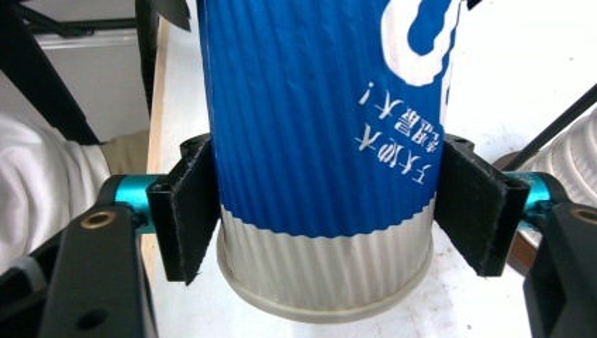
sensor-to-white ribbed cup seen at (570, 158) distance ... 6.6in
